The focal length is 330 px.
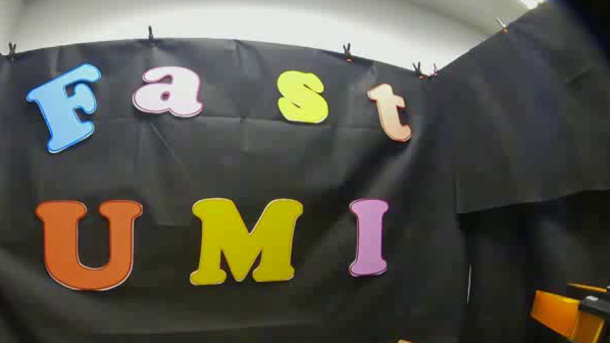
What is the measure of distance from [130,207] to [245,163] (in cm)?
35.6

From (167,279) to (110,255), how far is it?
0.571ft

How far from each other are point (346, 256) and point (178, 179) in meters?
0.559

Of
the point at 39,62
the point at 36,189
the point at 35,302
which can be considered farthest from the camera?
the point at 39,62

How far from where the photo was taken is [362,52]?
1.340m

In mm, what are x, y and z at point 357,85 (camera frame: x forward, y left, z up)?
(1181, -218, 362)

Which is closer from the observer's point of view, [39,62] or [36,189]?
[36,189]

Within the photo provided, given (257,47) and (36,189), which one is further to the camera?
(257,47)

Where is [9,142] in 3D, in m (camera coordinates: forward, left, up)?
(0.674, 0.835, 0.159)

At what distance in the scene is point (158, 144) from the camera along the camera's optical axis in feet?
2.820

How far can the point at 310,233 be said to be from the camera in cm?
94.9

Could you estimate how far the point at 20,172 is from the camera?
2.191 feet

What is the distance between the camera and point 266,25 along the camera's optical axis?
4.336 feet

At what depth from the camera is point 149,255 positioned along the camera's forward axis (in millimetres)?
754

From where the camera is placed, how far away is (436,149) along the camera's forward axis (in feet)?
3.838

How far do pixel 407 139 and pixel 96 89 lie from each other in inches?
41.34

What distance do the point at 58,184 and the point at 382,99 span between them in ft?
3.673

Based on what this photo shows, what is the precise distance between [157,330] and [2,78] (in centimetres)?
108.7

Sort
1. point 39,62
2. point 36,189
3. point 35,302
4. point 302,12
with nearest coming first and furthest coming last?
point 35,302 → point 36,189 → point 39,62 → point 302,12

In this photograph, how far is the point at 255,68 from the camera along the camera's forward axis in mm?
1068

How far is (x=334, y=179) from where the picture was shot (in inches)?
39.65

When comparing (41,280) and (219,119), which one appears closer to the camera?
(41,280)

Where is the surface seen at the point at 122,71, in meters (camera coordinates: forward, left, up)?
(0.894, 0.533, 0.395)
